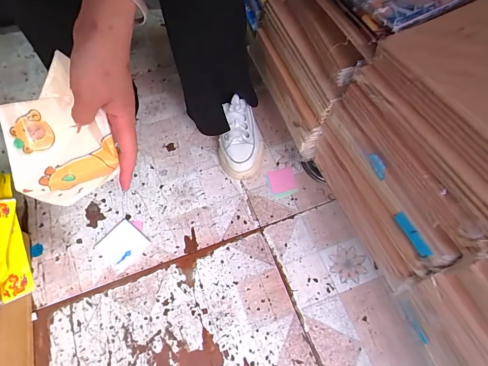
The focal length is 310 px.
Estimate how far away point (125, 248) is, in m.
0.592
